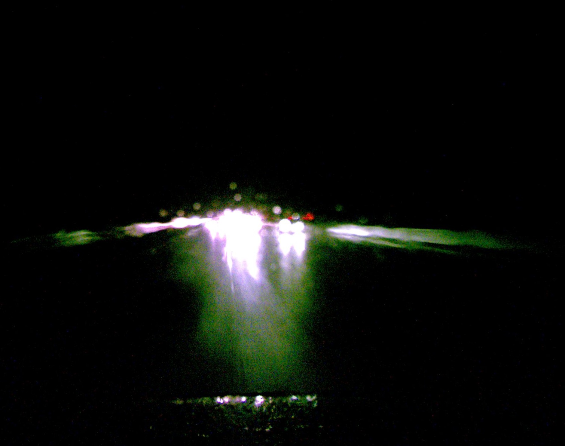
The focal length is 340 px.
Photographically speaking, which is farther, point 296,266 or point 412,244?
point 412,244

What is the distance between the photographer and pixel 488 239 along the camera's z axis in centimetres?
1344

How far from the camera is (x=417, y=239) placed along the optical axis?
1786 cm

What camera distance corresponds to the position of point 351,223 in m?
27.2

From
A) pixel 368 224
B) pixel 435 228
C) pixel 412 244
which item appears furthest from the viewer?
pixel 368 224

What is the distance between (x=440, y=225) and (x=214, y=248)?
10749 millimetres

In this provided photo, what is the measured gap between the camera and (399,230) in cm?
1953

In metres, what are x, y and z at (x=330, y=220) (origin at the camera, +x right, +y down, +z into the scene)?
(4.26, -0.24, 32.64)

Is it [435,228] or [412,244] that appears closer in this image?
[435,228]

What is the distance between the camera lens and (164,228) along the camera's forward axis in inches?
1419

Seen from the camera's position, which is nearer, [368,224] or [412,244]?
[412,244]

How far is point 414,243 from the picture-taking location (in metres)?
18.1

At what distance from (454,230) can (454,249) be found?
1.12 meters

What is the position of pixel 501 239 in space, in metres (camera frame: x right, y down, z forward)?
(7.11, 0.56, 12.88)

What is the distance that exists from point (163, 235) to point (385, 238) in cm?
1959

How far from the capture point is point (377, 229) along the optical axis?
72.6ft

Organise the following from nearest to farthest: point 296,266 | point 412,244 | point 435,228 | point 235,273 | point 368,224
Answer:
point 235,273
point 296,266
point 435,228
point 412,244
point 368,224

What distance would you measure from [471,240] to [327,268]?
20.9 ft

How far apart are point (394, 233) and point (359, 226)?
16.4ft

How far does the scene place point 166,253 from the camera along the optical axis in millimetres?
15715

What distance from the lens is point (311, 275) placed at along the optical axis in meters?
9.84

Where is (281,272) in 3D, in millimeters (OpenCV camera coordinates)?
(-33, 1466, 10266)

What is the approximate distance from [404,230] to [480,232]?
5.01m
